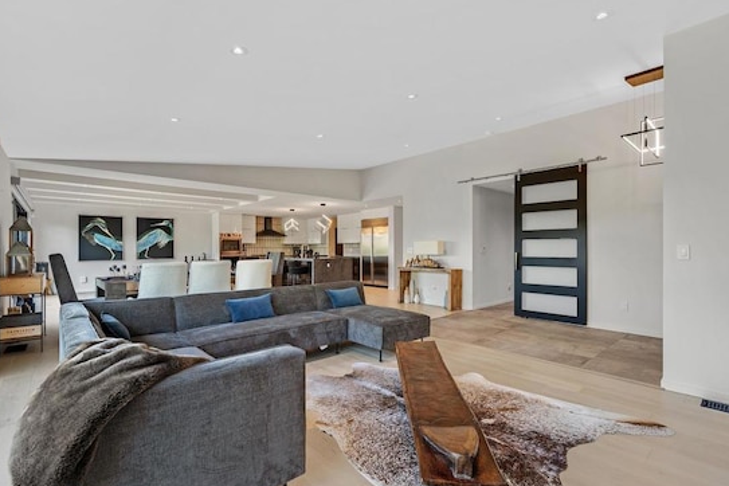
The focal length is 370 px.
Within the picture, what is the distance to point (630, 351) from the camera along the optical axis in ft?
14.2

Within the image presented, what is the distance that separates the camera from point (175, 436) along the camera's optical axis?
1.36 meters

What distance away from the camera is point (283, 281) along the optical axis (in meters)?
9.41

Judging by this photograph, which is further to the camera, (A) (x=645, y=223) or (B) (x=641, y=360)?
(A) (x=645, y=223)

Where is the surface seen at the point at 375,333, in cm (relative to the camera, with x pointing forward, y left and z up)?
(387, -11, -95)

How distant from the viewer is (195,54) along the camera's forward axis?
292 centimetres

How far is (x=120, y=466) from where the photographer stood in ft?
4.11

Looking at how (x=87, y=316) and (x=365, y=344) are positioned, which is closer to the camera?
(x=87, y=316)

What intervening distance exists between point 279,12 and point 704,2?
3.10 meters

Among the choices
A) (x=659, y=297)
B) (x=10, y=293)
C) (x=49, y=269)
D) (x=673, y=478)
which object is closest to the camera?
(x=673, y=478)

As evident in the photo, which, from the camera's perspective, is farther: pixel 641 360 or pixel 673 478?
pixel 641 360

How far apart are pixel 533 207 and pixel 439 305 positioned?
8.33ft

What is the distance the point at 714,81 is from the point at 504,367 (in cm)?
298

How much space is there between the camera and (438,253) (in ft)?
23.7

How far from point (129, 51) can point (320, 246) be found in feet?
35.9

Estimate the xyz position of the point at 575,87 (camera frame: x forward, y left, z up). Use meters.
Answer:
(4.44, -2.45, 1.80)

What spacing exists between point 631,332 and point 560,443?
3.75 m

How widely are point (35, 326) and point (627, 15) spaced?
650 centimetres

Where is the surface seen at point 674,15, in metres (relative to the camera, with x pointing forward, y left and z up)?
(3.00, -2.41, 1.76)

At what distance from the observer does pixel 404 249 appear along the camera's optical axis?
8152mm

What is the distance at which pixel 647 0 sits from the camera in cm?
278

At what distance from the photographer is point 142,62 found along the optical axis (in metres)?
2.93

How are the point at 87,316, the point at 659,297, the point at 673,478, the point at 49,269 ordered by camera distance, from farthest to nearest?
the point at 49,269
the point at 659,297
the point at 87,316
the point at 673,478
